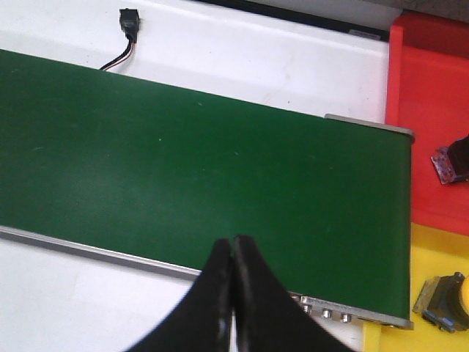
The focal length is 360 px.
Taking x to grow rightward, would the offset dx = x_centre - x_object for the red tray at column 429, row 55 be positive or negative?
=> negative
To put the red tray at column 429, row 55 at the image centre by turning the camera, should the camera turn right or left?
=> right
